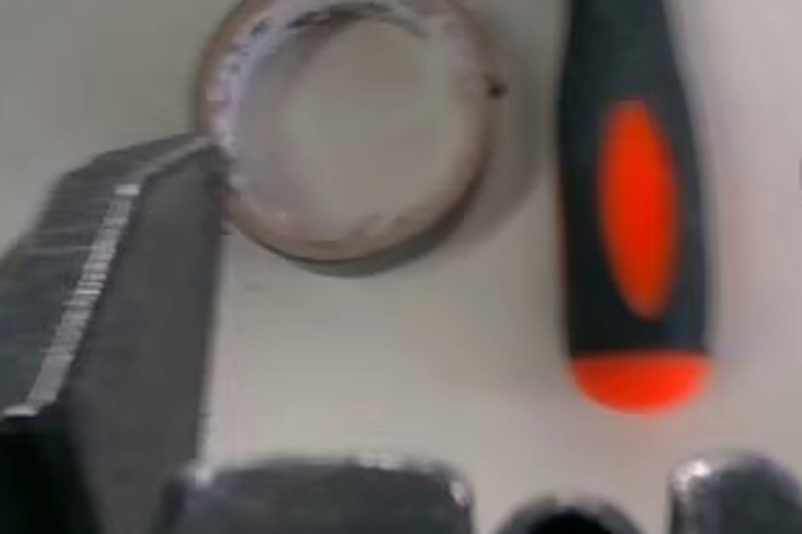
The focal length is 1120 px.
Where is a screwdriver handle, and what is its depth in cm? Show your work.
Location: (627, 149)
Opposite edges: (560, 137), (691, 131)
Apparent size = sqrt((691 - 560)^2 + (137 - 131)^2) = 131 px
Physical size: about 2.1 cm
Distance = focal length * physical size / apparent size = 1120 * 2.1 / 131 = 18.0 cm
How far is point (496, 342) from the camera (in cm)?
18.3
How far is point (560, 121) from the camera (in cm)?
18.3
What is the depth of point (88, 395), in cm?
6.3
